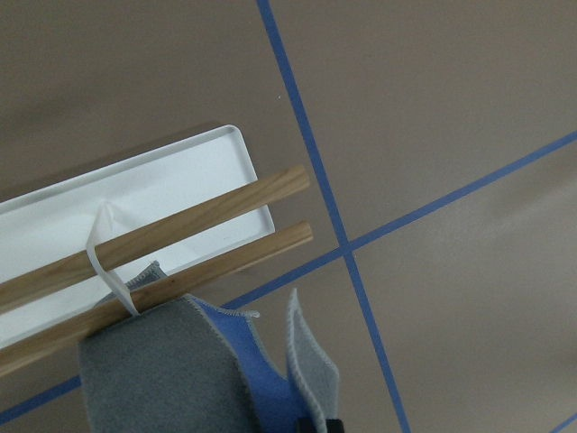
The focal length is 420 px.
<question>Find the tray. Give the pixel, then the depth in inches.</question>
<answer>(172, 172), 13.5 inches</answer>
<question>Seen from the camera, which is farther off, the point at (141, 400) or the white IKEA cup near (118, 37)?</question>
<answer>No white IKEA cup in view</answer>
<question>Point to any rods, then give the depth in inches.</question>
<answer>(199, 221), 8.2 inches</answer>
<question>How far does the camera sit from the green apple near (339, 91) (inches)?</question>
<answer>Not in the image</answer>
